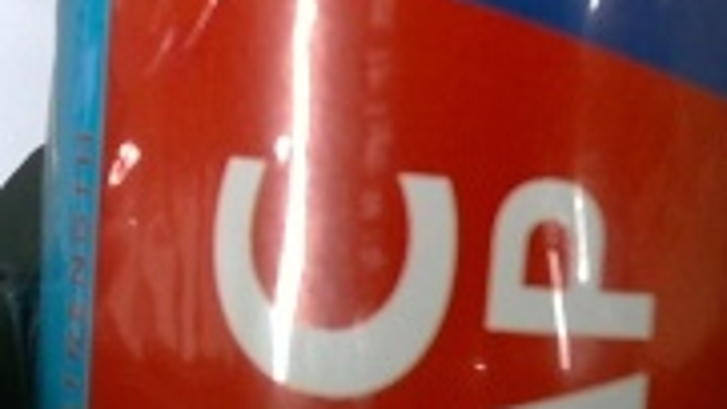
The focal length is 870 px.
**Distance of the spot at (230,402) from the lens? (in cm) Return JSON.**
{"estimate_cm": 6.1}

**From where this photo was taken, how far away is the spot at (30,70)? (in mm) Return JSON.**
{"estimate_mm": 311}

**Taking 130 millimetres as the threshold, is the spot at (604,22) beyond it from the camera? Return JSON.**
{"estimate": false}

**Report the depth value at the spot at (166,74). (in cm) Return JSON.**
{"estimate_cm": 6.1}

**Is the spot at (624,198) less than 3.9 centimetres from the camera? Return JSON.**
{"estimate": false}

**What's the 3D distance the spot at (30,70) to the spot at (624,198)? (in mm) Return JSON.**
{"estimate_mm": 293}

